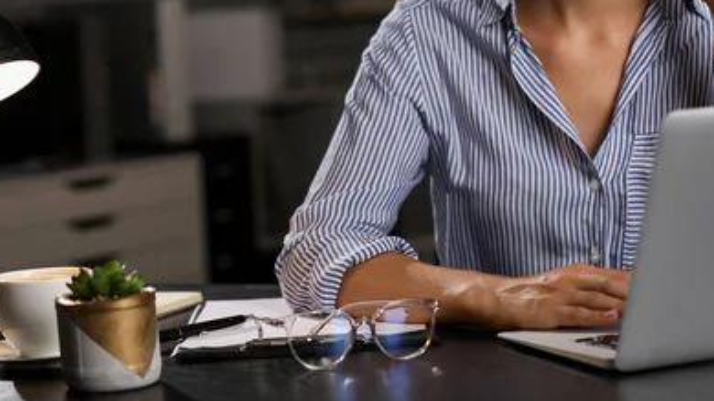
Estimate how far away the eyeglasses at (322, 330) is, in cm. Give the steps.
Edges: (175, 351), (435, 326)
Real span across the view ≈ 23.3 cm
Span in the image = sqrt((435 - 175)^2 + (351 - 326)^2) = 261 px
Focal length ≈ 2880 px
Depth = focal length * real span / span in the image = 2880 * 23.3 / 261 = 257.1 cm
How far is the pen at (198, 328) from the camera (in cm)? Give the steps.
Edges: (159, 337), (248, 316)
Real span across the view ≈ 8.6 cm
Span in the image = sqrt((248 - 159)^2 + (337 - 316)^2) = 91 px
Depth = focal length * real span / span in the image = 2880 * 8.6 / 91 = 272.2 cm
